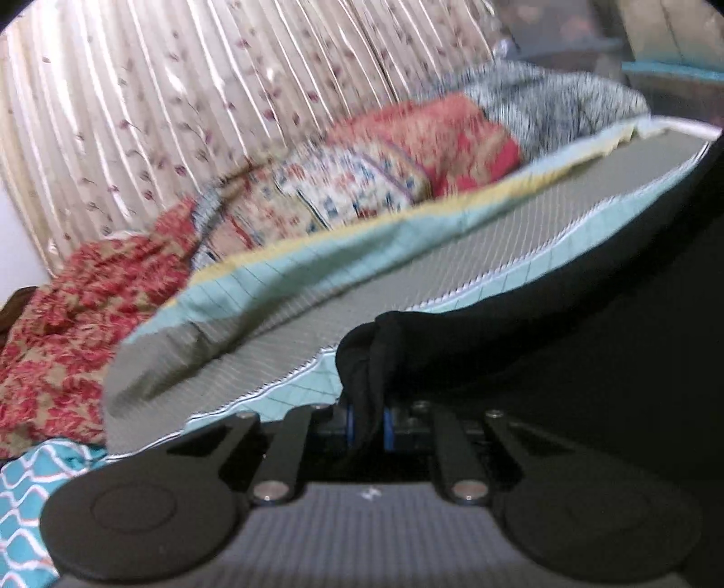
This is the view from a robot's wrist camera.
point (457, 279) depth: 15.9 inches.
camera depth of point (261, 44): 31.2 inches.
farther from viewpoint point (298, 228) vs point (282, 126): Point (282, 126).
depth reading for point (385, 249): 18.5 inches.
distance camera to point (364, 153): 20.8 inches.
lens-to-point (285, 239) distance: 19.5 inches.
